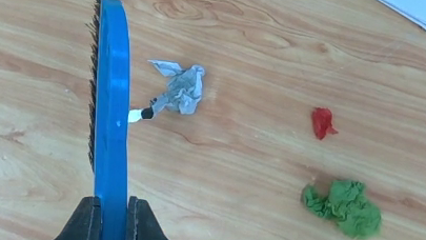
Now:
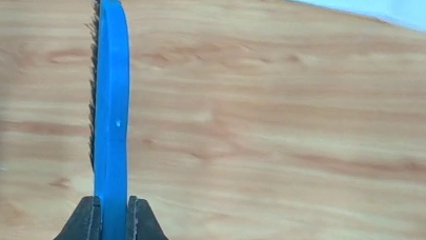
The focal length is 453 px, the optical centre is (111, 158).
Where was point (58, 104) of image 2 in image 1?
[25, 31]
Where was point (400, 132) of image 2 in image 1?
[406, 161]
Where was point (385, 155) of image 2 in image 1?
[385, 183]
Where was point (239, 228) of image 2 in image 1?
[217, 234]
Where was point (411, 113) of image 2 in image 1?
[423, 143]
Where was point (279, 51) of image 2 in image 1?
[308, 34]
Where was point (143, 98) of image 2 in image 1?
[138, 52]
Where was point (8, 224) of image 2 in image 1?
out of view
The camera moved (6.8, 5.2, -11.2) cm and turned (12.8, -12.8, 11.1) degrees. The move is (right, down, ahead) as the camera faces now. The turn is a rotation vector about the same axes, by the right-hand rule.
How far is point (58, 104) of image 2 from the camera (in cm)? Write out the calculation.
Same point in image 1: (25, 31)
Lens distortion: small
With the camera's turn undone = (25, 31) rotated by (-12.8, 12.8, -11.1) degrees = (116, 145)
Disparity in x = 116 - 58 = 58 px
Pixels from centre = 116 - 111 = 5 px
Depth = (focal length × move right - pixels from centre × move ahead) / disparity = (453 × 6.8 - 5 × (-11.2)) / 58 = (3080.4 - (-56)) / 58 = 3136.4 / 58 = 54.1 cm
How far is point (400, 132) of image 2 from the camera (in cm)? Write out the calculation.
Same point in image 1: (406, 161)
Lens distortion: small
With the camera's turn undone = (406, 161) rotated by (-12.8, 12.8, -11.1) degrees = (588, 193)
Disparity in x = 588 - 400 = 188 px
Pixels from centre = 588 - 111 = 477 px
Depth = (focal length × move right - pixels from centre × move ahead) / disparity = (453 × 6.8 - 477 × (-11.2)) / 188 = (3080.4 - (-5342.4)) / 188 = 8422.8 / 188 = 44.8 cm
